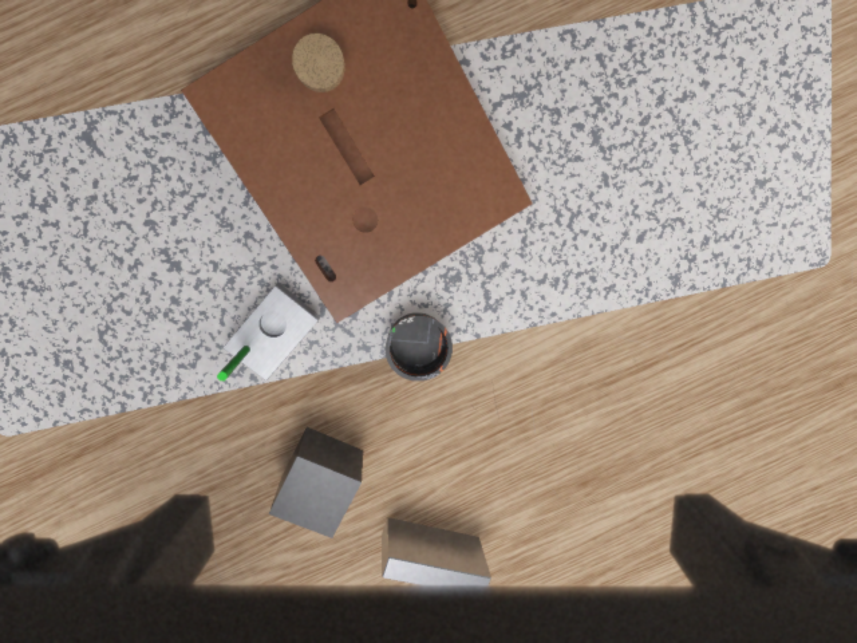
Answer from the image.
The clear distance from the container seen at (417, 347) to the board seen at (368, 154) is 23 mm.
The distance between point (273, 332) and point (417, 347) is 109 mm.
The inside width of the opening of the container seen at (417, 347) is 44 mm.
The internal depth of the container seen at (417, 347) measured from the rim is 19 mm.
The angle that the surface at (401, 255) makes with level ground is 0 degrees.
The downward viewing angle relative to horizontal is 76 degrees.
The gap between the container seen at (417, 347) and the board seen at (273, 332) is 52 mm.
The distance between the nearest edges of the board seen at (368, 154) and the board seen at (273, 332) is 10 mm.
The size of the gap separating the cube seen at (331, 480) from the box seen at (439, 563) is 45 mm.
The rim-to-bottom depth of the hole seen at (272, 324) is 7 mm.
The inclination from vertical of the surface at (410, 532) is 0 degrees.
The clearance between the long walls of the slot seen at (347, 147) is 12 mm.
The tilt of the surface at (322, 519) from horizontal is 0 degrees.
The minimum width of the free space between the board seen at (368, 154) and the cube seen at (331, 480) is 92 mm.
